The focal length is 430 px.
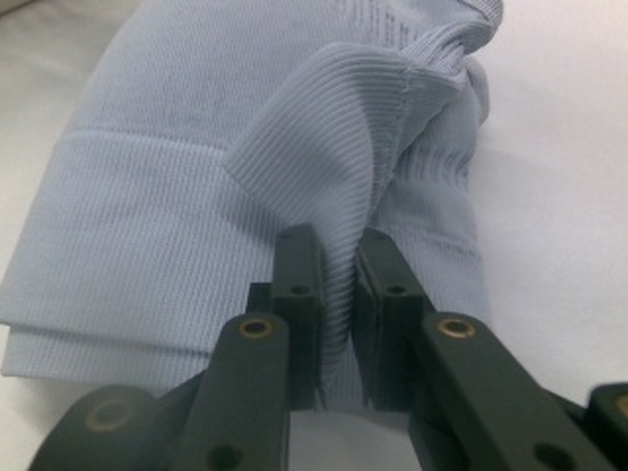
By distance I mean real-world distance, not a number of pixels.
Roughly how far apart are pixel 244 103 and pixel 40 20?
266 millimetres

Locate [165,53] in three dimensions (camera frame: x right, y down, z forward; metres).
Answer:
(-0.044, -0.054, 0.124)

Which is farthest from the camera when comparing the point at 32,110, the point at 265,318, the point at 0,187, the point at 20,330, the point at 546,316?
the point at 32,110

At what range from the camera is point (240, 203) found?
0.110 m

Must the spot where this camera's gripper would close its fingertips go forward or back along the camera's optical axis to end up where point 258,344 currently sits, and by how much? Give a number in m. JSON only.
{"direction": "back", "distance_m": 0.047}

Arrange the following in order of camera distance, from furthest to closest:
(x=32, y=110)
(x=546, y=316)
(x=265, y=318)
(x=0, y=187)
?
1. (x=32, y=110)
2. (x=0, y=187)
3. (x=546, y=316)
4. (x=265, y=318)

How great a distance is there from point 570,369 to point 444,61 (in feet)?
0.331

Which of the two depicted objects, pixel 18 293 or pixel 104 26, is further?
pixel 104 26

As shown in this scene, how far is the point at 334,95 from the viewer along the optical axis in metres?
0.099

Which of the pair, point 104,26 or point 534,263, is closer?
point 534,263

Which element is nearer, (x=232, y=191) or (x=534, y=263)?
(x=232, y=191)

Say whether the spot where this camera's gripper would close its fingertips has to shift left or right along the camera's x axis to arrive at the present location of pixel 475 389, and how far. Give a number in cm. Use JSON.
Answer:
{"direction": "right", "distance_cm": 1.8}

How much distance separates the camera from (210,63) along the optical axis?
12.3cm

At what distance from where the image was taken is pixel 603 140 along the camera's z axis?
0.197m

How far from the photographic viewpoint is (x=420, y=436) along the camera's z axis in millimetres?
73

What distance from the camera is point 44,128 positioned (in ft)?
0.699

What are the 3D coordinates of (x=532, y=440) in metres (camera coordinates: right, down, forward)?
(0.024, 0.023, 0.048)

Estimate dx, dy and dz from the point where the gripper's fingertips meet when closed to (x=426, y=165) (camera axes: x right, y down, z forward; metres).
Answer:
(0.036, -0.031, 0.038)

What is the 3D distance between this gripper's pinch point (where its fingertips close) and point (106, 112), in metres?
0.074

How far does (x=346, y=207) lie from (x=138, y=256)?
0.050 m

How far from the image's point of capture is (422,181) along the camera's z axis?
147mm

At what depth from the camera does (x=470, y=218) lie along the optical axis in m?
0.158

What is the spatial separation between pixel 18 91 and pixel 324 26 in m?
0.202

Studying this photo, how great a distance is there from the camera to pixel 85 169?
108mm

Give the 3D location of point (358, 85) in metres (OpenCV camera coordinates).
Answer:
(0.010, -0.036, 0.102)

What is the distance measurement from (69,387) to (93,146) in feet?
0.255

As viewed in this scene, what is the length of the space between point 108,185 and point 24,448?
0.279ft
